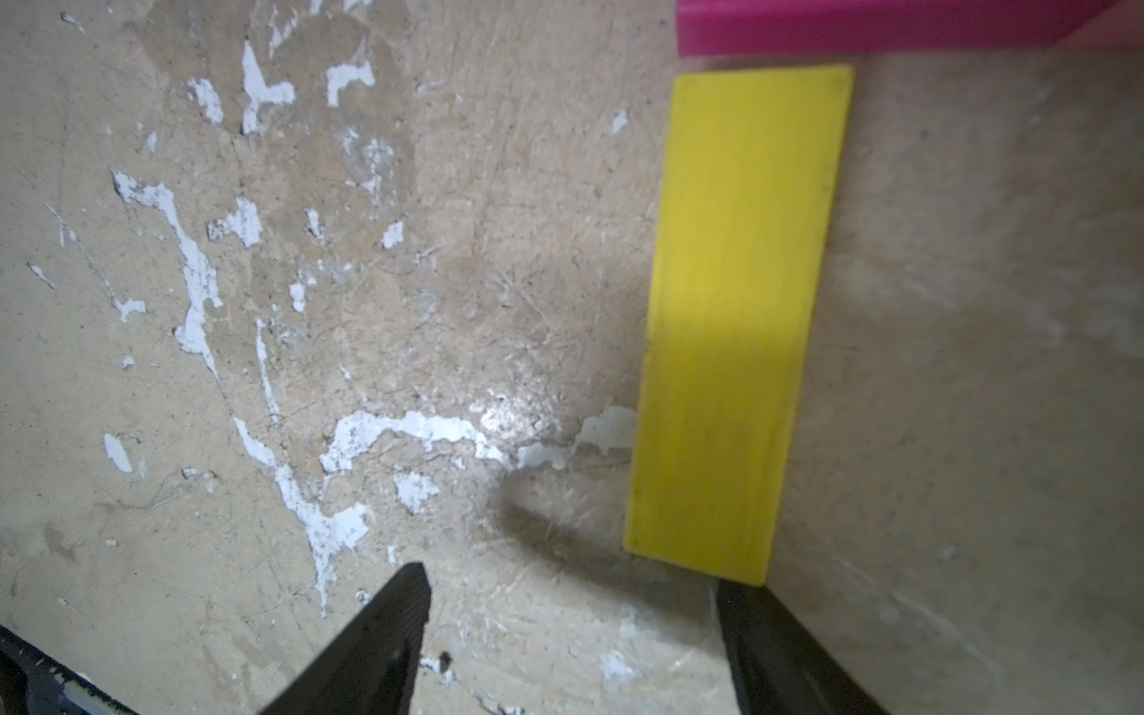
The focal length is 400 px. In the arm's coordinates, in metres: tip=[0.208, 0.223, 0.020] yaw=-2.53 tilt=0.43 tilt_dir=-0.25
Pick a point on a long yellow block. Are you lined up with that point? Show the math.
Long yellow block: at (757, 127)
Going straight down, the gripper lands at: (585, 552)
Offset right in the image ≈ 0.034 m
Offset up in the image ≈ 0.090 m
Image right, in the arm's axes = (cos(yaw), sin(yaw)) = (cos(-2.53), sin(-2.53)) = (-0.819, -0.574)
Image up, in the arm's axes = (-sin(yaw), cos(yaw)) = (0.574, -0.819)
Move = offset right × image right + offset up × image up = 0.034 × (-0.819, -0.574) + 0.090 × (0.574, -0.819) = (0.024, -0.093) m
Goal = tip + move = (0.208, 0.223) + (0.024, -0.093) = (0.232, 0.130) m
Distance to move = √(0.024² + (-0.093)²) = 0.096 m
Lined up (within 0.02 m)? 0.096 ≥ 0.02, so no
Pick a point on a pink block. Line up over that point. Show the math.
Pink block: at (717, 25)
Going straight down, the gripper lands at: (585, 552)
Offset right in the image ≈ 0.026 m
Offset up in the image ≈ 0.107 m
Image right, in the arm's axes = (cos(yaw), sin(yaw)) = (cos(-2.53), sin(-2.53)) = (-0.819, -0.574)
Image up, in the arm's axes = (-sin(yaw), cos(yaw)) = (0.574, -0.819)
Move = offset right × image right + offset up × image up = 0.026 × (-0.819, -0.574) + 0.107 × (0.574, -0.819) = (0.040, -0.103) m
Goal = tip + move = (0.208, 0.223) + (0.040, -0.103) = (0.248, 0.120) m
Distance to move = √(0.040² + (-0.103)²) = 0.110 m
Already lined up (within 0.02 m)? 0.110 ≥ 0.02, so no
